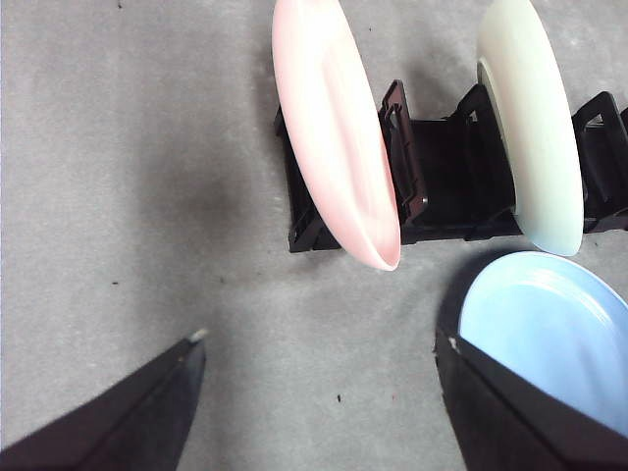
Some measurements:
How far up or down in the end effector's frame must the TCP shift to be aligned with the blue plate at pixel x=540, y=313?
Move the gripper 5.1 inches down.
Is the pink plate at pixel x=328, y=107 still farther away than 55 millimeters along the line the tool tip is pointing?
yep
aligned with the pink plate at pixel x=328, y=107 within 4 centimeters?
nope
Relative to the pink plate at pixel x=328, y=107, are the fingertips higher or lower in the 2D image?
In the 2D image, the fingertips appear lower than the pink plate at pixel x=328, y=107.
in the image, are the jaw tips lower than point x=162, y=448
Nope.
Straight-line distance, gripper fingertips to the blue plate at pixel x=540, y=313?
Something like 13.0 inches.
